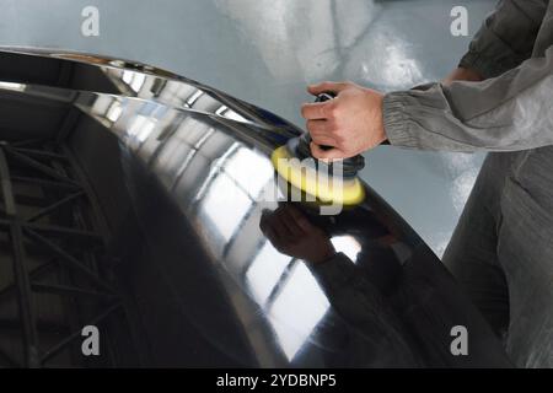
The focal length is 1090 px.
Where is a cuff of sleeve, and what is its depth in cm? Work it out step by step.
Pixel: (397, 120)
Opposite edges: (390, 93), (403, 146)
Span in the image = sqrt((403 - 390)^2 + (146 - 93)^2) = 55 px
Actual span: about 8.4 cm
Distance from the camera = focal length * actual span / span in the image = 1090 * 8.4 / 55 = 166.5 cm
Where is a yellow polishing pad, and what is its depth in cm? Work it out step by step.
Pixel: (315, 182)
Opposite edges: (270, 159), (361, 200)
Span in the image = sqrt((361 - 270)^2 + (200 - 159)^2) = 100 px
Actual span: about 16.1 cm
Distance from the camera = focal length * actual span / span in the image = 1090 * 16.1 / 100 = 175.5 cm
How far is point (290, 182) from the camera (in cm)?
173.1
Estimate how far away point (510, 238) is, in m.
1.826
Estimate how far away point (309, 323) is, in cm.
150.3
